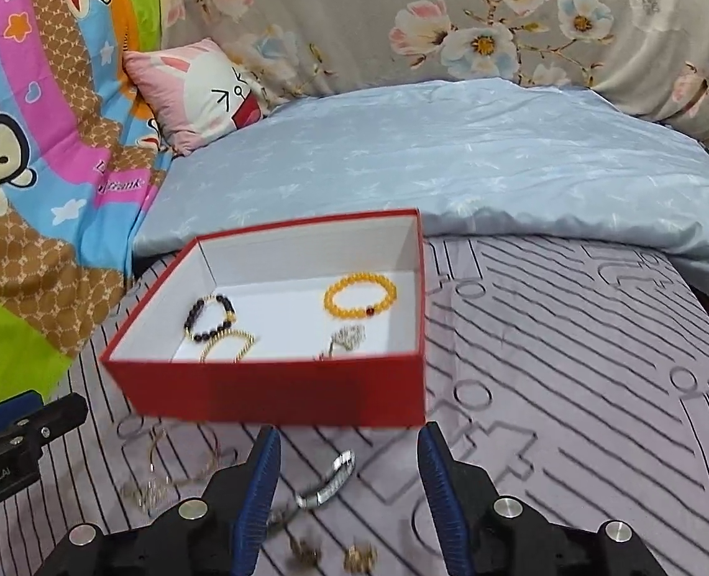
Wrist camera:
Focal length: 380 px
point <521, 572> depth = 2.0 in.
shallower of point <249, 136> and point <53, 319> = Point <53, 319>.
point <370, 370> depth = 7.9 in.
